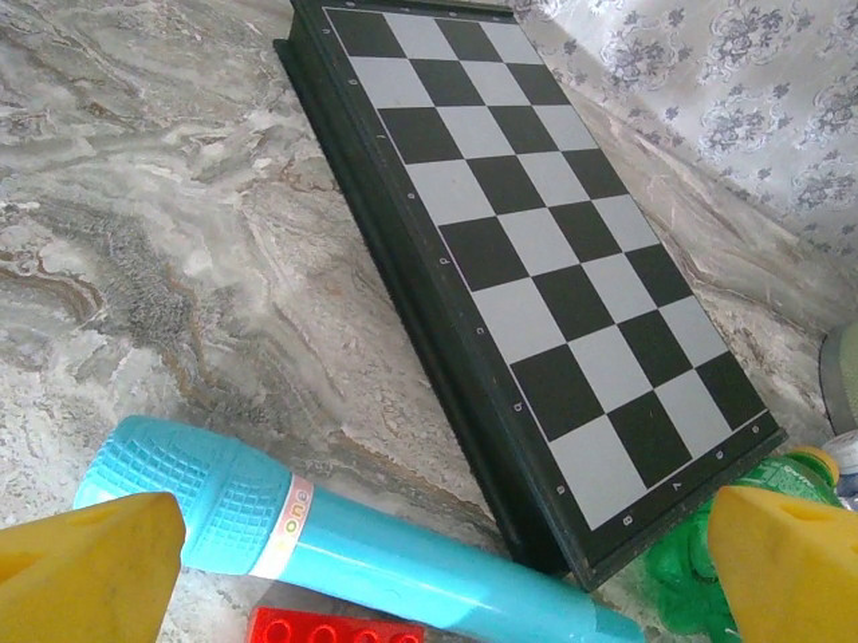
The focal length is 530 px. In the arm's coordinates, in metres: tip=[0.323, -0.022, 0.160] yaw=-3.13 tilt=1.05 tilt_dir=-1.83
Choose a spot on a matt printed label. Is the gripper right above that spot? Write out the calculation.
Matt printed label: at (282, 543)
Where the gripper would land: (305, 577)
Gap right in the picture ≈ -0.011 m
Gap up in the picture ≈ 0.009 m
Picture right, in the arm's axes = (cos(yaw), sin(yaw)) = (cos(-3.13), sin(-3.13)) = (-1.000, -0.012)
Picture up, in the arm's axes = (-sin(yaw), cos(yaw)) = (0.012, -1.000)
Move = gap right · picture right + gap up · picture up = -0.011 · (-1.000, -0.012) + 0.009 · (0.012, -1.000) = (0.011, -0.009) m
New position = tip + move = (0.323, -0.022) + (0.011, -0.009) = (0.334, -0.031) m
Length of the move = √(0.011² + (-0.009)²) = 0.014 m
Lined up (within 0.02 m)? 0.014 < 0.02, so yes
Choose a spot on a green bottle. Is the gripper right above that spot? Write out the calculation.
Green bottle: at (684, 583)
Where the gripper would land: (305, 577)
Gap right in the picture ≈ 0.174 m
Gap up in the picture ≈ 0.004 m
Picture right, in the arm's axes = (cos(yaw), sin(yaw)) = (cos(-3.13), sin(-3.13)) = (-1.000, -0.012)
Picture up, in the arm's axes = (-sin(yaw), cos(yaw)) = (0.012, -1.000)
Move = gap right · picture right + gap up · picture up = 0.174 · (-1.000, -0.012) + 0.004 · (0.012, -1.000) = (-0.174, -0.006) m
New position = tip + move = (0.323, -0.022) + (-0.174, -0.006) = (0.149, -0.028) m
Length of the move = √((-0.174)² + (-0.006)²) = 0.174 m
Lined up (within 0.02 m)? 0.174 ≥ 0.02, so no
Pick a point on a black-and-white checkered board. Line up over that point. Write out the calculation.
Black-and-white checkered board: at (636, 391)
Where the gripper would land: (305, 577)
Gap right in the picture ≈ 0.155 m
Gap up in the picture ≈ 0.092 m
Picture right, in the arm's axes = (cos(yaw), sin(yaw)) = (cos(-3.13), sin(-3.13)) = (-1.000, -0.012)
Picture up, in the arm's axes = (-sin(yaw), cos(yaw)) = (0.012, -1.000)
Move = gap right · picture right + gap up · picture up = 0.155 · (-1.000, -0.012) + 0.092 · (0.012, -1.000) = (-0.154, -0.094) m
New position = tip + move = (0.323, -0.022) + (-0.154, -0.094) = (0.169, -0.116) m
Length of the move = √((-0.154)² + (-0.094)²) = 0.180 m
Already lined up (within 0.02 m)? 0.180 ≥ 0.02, so no
